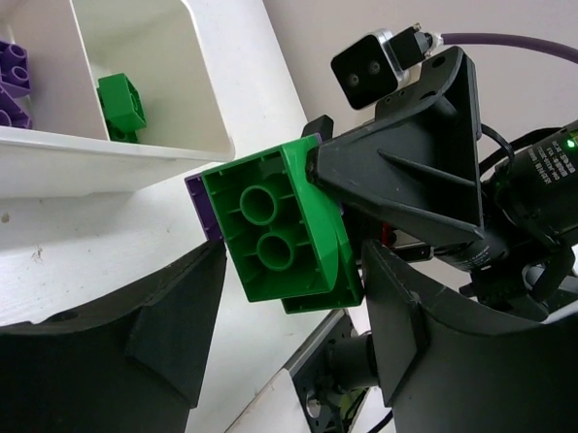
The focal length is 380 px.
Operator: For someone standing opposite the camera and facing it, is the green lego at x=119, y=98 to their right or left of the green brick at x=277, y=219?
(A) right
(B) left
Robot: A
Operator: If a torch held at the camera lights two identical objects, which ends up lit more strongly, the green lego at x=119, y=98 or the green brick at x=277, y=219?
(A) the green lego
(B) the green brick
Robot: B
Operator: Asked to hand over the left-hand one of the two as seen in the picture, which would you give, the green lego at x=119, y=98 or the green brick at x=277, y=219?
(A) the green lego
(B) the green brick
Robot: A
Operator: If a grayscale depth render shows close things white and distant things black, which would be blacker, the green brick at x=277, y=219 or the green lego at x=119, y=98?
(A) the green brick
(B) the green lego
Robot: B
